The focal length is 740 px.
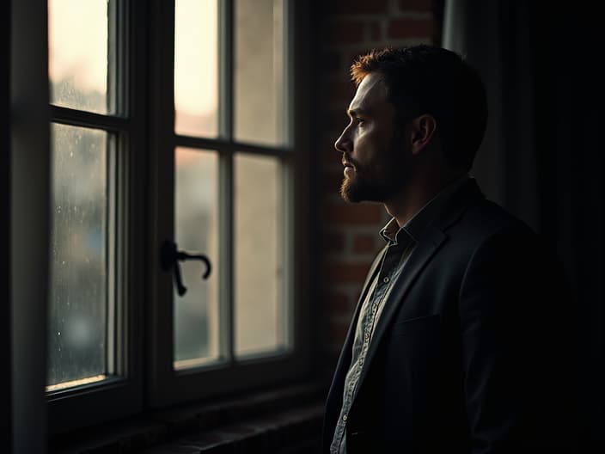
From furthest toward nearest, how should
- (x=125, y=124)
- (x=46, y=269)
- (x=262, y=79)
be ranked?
(x=262, y=79) → (x=125, y=124) → (x=46, y=269)

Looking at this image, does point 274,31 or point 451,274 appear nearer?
point 451,274

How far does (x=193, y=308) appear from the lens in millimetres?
2086

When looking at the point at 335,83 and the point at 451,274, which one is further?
the point at 335,83

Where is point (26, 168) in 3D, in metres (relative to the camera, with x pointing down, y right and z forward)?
(-0.11, -0.51, 1.37)

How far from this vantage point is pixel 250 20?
2.20m

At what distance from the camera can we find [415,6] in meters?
2.26

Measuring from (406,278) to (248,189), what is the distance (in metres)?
0.89

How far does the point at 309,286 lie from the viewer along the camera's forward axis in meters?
2.38

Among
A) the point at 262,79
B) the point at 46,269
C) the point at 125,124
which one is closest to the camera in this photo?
the point at 46,269

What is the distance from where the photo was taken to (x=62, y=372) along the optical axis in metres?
1.70

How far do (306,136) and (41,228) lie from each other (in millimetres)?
1154

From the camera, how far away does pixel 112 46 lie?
1820mm

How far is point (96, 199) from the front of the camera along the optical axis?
5.87 ft

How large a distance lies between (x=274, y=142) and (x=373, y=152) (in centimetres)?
71

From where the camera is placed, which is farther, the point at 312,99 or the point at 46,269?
the point at 312,99

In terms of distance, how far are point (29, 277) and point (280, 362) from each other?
3.56 ft

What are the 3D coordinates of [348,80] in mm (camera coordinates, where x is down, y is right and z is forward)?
(-466, 146, 2340)

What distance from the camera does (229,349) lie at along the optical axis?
2.11m

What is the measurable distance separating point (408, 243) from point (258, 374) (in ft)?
2.63

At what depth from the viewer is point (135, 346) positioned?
186 centimetres

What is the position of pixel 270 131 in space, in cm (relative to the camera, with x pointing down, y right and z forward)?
(-30, -10, 230)

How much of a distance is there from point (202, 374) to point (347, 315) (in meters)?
0.55
